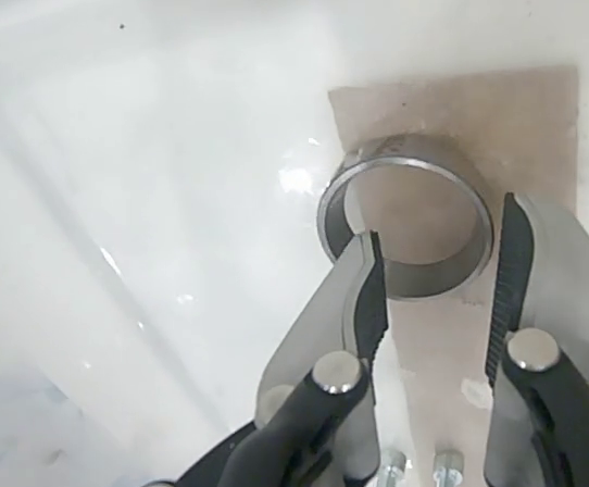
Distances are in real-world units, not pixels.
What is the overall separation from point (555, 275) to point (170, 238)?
12.1 centimetres

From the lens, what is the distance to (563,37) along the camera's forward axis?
0.325ft

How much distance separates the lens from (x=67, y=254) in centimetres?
18.6

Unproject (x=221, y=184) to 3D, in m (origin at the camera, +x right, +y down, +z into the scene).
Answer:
(-0.019, -0.018, 0.153)

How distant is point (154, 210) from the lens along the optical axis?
166 millimetres

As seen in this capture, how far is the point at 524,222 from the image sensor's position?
0.100m

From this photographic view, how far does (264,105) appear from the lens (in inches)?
5.26

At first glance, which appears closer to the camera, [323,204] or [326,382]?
[326,382]

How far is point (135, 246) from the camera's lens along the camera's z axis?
177mm

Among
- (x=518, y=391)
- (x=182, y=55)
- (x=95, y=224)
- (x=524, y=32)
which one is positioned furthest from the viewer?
(x=95, y=224)

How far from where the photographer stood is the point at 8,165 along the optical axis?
168 mm

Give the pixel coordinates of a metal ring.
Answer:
(402,199)

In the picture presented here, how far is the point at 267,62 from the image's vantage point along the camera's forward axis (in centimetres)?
12.6

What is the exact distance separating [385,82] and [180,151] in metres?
0.062

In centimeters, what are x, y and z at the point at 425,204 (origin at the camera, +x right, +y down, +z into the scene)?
(3.8, -1.1, 13.3)

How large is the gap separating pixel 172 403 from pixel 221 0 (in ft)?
0.544

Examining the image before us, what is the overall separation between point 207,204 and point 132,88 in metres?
0.037

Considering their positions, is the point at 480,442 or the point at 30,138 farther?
the point at 480,442
